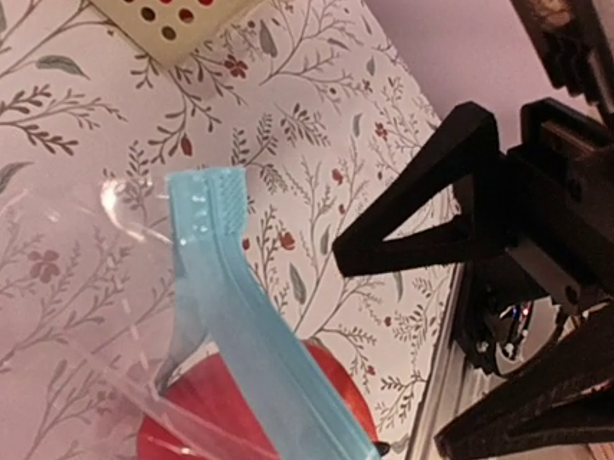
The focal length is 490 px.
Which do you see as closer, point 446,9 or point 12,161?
point 12,161

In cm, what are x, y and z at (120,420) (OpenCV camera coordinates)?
(-7.6, 7.4, 17.6)

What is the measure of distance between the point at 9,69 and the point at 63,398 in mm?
140

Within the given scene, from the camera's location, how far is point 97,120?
213 mm

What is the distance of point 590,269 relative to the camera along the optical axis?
6.03 inches

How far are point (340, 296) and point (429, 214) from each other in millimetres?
169

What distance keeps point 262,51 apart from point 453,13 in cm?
30.6

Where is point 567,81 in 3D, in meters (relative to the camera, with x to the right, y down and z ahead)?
(0.067, -0.040, 0.112)

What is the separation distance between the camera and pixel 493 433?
105 mm

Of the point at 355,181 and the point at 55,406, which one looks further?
the point at 355,181

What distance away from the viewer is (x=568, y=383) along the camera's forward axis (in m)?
0.097

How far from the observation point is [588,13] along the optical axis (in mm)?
88

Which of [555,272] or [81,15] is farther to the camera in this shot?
[81,15]

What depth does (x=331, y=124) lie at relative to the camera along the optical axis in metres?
0.360

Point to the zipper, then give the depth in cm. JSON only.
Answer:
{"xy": [273, 385], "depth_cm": 7.6}

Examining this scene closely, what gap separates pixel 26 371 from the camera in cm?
15.5

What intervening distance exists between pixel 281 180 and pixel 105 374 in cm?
16.1

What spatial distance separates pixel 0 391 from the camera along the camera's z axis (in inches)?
5.72
